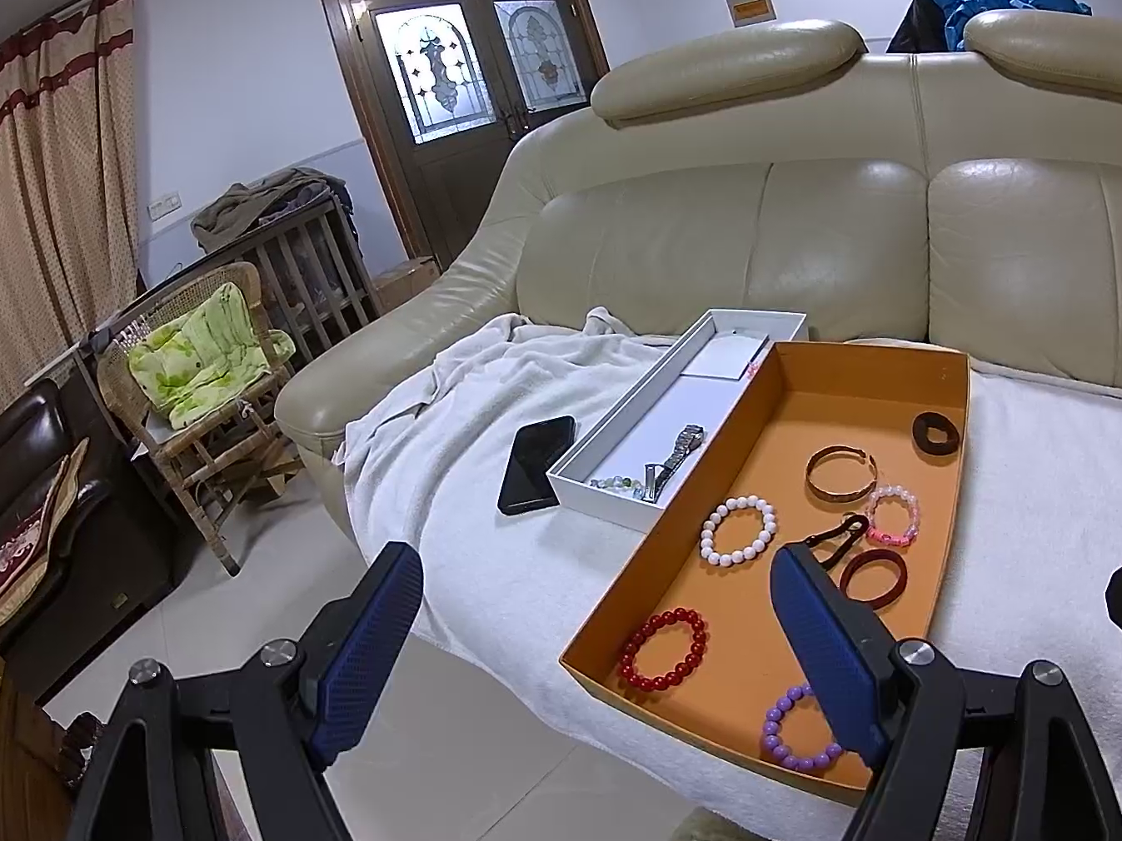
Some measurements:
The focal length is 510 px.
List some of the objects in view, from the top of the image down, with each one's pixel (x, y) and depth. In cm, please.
orange box: [804, 399]; 48.5 cm
black hair tie: [925, 422]; 37.5 cm
white box: [644, 426]; 54.0 cm
silver wristwatch: [690, 438]; 48.4 cm
wicker chair: [210, 465]; 112.5 cm
black smartphone: [526, 487]; 50.6 cm
black hair clip: [855, 525]; 33.4 cm
dark red bangle: [626, 671]; 31.4 cm
purple bead bracelet: [771, 739]; 23.9 cm

